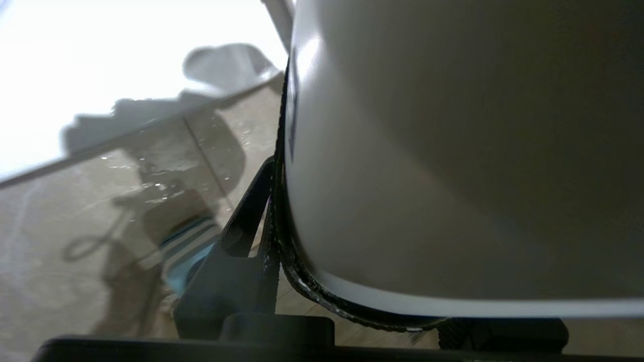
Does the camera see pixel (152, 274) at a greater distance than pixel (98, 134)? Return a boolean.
True
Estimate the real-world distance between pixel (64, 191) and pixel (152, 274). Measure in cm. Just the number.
19.6
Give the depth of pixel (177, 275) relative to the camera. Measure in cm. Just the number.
46.9
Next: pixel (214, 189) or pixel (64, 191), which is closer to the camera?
pixel (64, 191)
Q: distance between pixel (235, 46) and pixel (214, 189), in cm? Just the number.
43.8
